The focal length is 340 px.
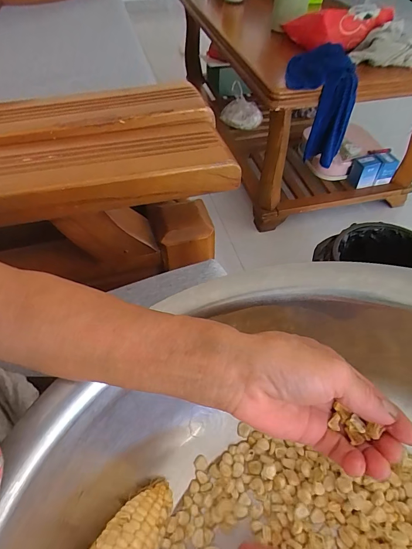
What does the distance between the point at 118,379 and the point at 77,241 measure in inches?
10.12

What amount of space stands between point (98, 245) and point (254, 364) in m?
0.31

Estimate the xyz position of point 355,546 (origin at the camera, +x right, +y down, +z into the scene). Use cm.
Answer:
(10.5, 19.2, 23.7)

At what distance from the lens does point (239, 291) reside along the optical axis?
0.882ft

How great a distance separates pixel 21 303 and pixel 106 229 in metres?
0.21

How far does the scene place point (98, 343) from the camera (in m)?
0.21

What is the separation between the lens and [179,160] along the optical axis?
15.37 inches

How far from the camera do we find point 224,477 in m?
0.28

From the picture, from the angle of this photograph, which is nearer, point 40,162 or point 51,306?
point 51,306

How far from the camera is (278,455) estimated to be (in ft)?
0.94

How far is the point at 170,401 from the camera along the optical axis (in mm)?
289

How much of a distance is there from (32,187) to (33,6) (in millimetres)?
1630

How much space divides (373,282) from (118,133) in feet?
1.18

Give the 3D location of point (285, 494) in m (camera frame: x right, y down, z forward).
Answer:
(0.062, 0.174, 0.266)

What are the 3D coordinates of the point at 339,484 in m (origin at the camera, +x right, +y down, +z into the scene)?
(0.102, 0.160, 0.256)

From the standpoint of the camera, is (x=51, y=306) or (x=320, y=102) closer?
(x=51, y=306)

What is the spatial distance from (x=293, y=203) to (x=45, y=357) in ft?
3.14

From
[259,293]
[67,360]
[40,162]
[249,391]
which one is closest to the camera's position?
[249,391]

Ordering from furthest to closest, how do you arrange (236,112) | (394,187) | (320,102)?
(236,112) → (394,187) → (320,102)

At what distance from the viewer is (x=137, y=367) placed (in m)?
0.21

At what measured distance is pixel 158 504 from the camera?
0.829ft

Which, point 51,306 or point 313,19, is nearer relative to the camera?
point 51,306

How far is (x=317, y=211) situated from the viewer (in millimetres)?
1089
